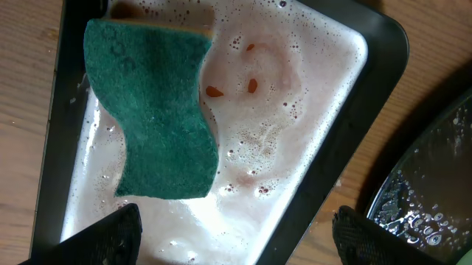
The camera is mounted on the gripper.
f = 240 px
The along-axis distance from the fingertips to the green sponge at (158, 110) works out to 6.5 cm.
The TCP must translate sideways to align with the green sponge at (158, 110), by 4.6 cm to the left.
